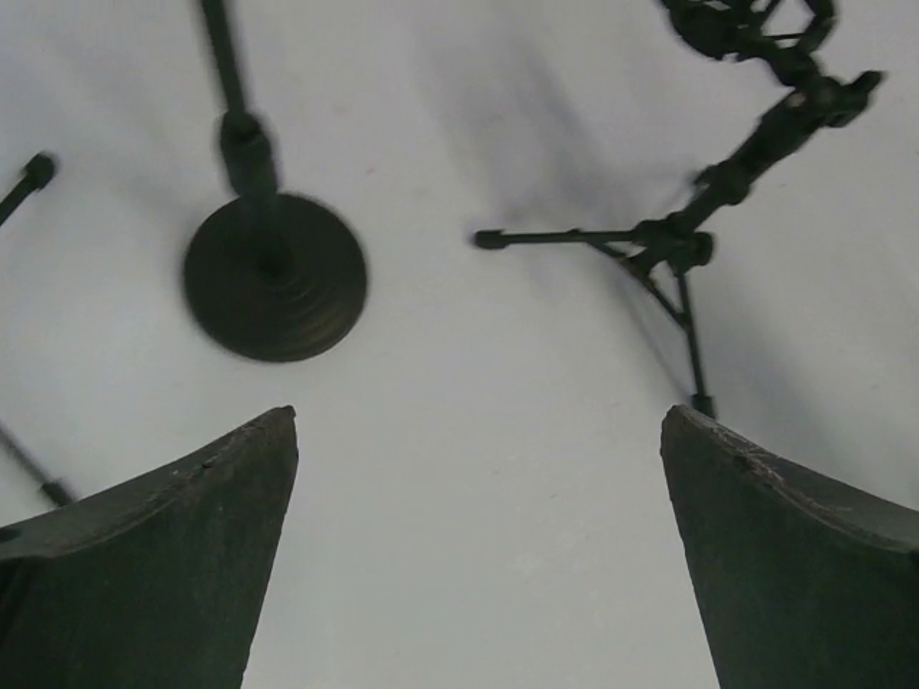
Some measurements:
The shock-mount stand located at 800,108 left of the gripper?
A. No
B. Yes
A
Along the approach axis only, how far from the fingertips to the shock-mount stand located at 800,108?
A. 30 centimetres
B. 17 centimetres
B
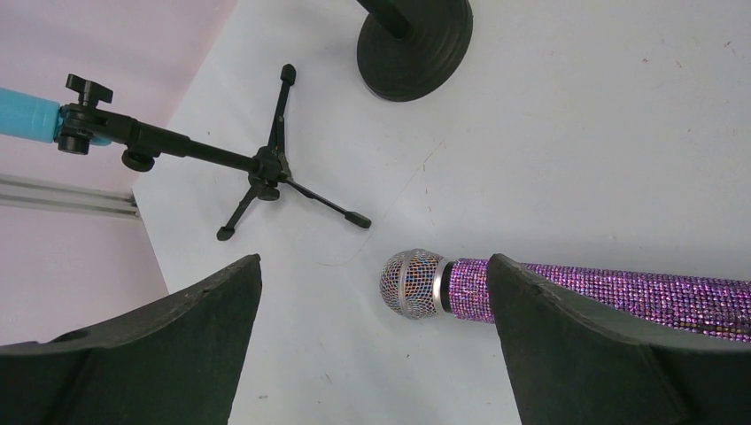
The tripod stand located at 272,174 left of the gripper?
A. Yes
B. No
A
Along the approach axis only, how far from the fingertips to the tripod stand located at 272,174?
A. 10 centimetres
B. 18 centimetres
B
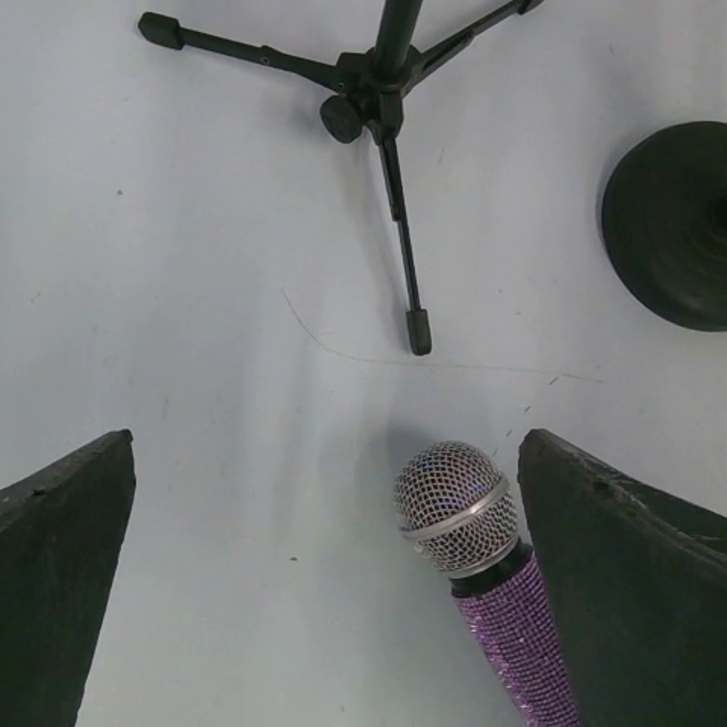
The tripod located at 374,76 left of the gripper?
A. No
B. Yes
A
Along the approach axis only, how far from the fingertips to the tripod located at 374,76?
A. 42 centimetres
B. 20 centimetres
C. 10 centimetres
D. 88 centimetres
B
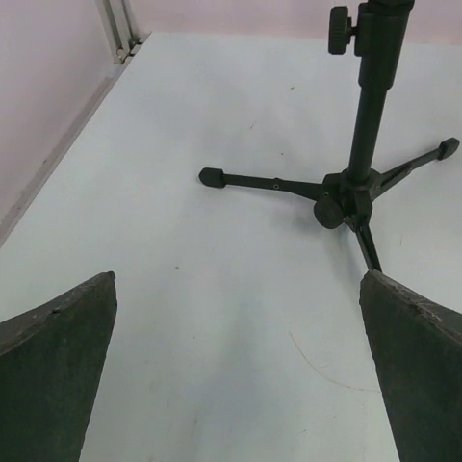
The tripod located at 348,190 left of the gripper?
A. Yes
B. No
B
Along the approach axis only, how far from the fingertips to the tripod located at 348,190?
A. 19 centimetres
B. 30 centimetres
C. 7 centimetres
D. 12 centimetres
D
